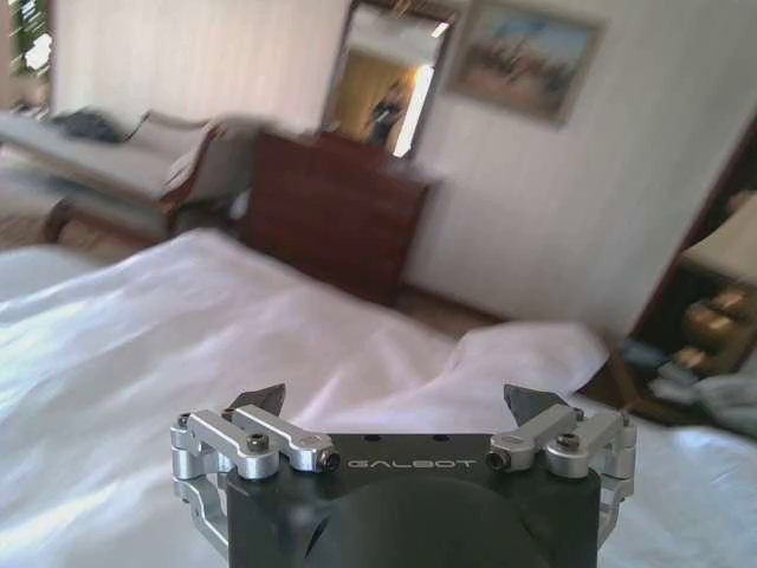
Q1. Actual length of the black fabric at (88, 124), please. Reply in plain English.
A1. Somewhere around 48 cm.

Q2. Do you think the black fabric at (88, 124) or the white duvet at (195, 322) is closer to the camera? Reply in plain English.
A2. Looks like the white duvet.

